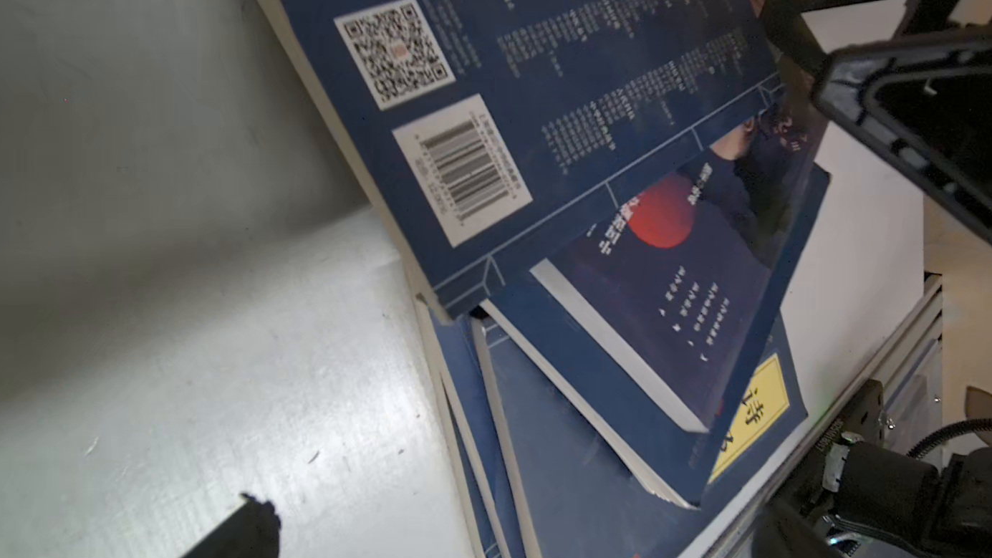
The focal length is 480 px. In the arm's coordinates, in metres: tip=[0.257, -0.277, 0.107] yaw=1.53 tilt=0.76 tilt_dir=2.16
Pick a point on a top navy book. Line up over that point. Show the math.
Top navy book: at (525, 41)
Where the gripper would land: (357, 401)
Gap right in the image ≈ 0.035 m
Gap up in the image ≈ 0.108 m
Image right, in the arm's axes = (cos(yaw), sin(yaw)) = (cos(1.53), sin(1.53)) = (0.041, 0.999)
Image up, in the arm's axes = (-sin(yaw), cos(yaw)) = (-0.999, 0.041)
Move = gap right · image right + gap up · image up = 0.035 · (0.041, 0.999) + 0.108 · (-0.999, 0.041) = (-0.106, 0.039) m
New position = tip + move = (0.257, -0.277) + (-0.106, 0.039) = (0.151, -0.238) m
Length of the move = √((-0.106)² + 0.039²) = 0.113 m
Lined up to begin with (within 0.02 m)? 0.113 ≥ 0.02, so no
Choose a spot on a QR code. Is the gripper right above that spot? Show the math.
QR code: at (391, 41)
Where the gripper would land: (357, 401)
Gap right in the image ≈ -0.006 m, ignoring height (the point only appears right of the landing spot because of the viewpoint)
Gap up in the image ≈ 0.100 m
Image right, in the arm's axes = (cos(yaw), sin(yaw)) = (cos(1.53), sin(1.53)) = (0.041, 0.999)
Image up, in the arm's axes = (-sin(yaw), cos(yaw)) = (-0.999, 0.041)
Move = gap right · image right + gap up · image up = -0.006 · (0.041, 0.999) + 0.100 · (-0.999, 0.041) = (-0.100, -0.002) m
New position = tip + move = (0.257, -0.277) + (-0.100, -0.002) = (0.157, -0.279) m
Length of the move = √((-0.100)² + (-0.002)²) = 0.100 m
Lined up (within 0.02 m)? 0.100 ≥ 0.02, so no
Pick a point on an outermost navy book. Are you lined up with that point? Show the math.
Outermost navy book: at (606, 536)
Where the gripper would land: (357, 401)
Gap right in the image ≈ 0.087 m
Gap up in the image ≈ -0.061 m
Image right, in the arm's axes = (cos(yaw), sin(yaw)) = (cos(1.53), sin(1.53)) = (0.041, 0.999)
Image up, in the arm's axes = (-sin(yaw), cos(yaw)) = (-0.999, 0.041)
Move = gap right · image right + gap up · image up = 0.087 · (0.041, 0.999) + (-0.061) · (-0.999, 0.041) = (0.065, 0.084) m
New position = tip + move = (0.257, -0.277) + (0.065, 0.084) = (0.322, -0.193) m
Length of the move = √(0.065² + 0.084²) = 0.106 m
Lined up (within 0.02 m)? 0.106 ≥ 0.02, so no
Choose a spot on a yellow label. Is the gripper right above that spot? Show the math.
Yellow label: at (763, 405)
Where the gripper would land: (357, 401)
Gap right in the image ≈ 0.201 m
Gap up in the image ≈ -0.033 m
Image right, in the arm's axes = (cos(yaw), sin(yaw)) = (cos(1.53), sin(1.53)) = (0.041, 0.999)
Image up, in the arm's axes = (-sin(yaw), cos(yaw)) = (-0.999, 0.041)
Move = gap right · image right + gap up · image up = 0.201 · (0.041, 0.999) + (-0.033) · (-0.999, 0.041) = (0.041, 0.199) m
New position = tip + move = (0.257, -0.277) + (0.041, 0.199) = (0.298, -0.078) m
Length of the move = √(0.041² + 0.199²) = 0.203 m
Lined up (within 0.02 m)? 0.203 ≥ 0.02, so no
